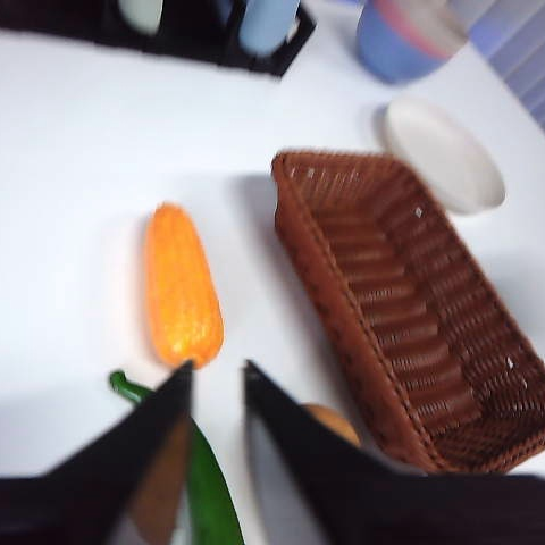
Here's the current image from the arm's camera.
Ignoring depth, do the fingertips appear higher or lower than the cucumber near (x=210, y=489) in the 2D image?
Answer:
Higher.
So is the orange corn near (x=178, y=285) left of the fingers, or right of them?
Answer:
Left.
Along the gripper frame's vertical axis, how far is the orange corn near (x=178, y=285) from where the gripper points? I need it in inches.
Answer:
Down by 2.2 in.
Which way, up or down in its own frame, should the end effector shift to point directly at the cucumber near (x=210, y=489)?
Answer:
Down.
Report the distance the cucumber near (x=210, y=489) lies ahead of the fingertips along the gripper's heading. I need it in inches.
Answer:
4.6 in.
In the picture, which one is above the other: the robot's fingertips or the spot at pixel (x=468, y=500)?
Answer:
The robot's fingertips.
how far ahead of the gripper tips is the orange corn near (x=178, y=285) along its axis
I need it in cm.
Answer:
20.3 cm.
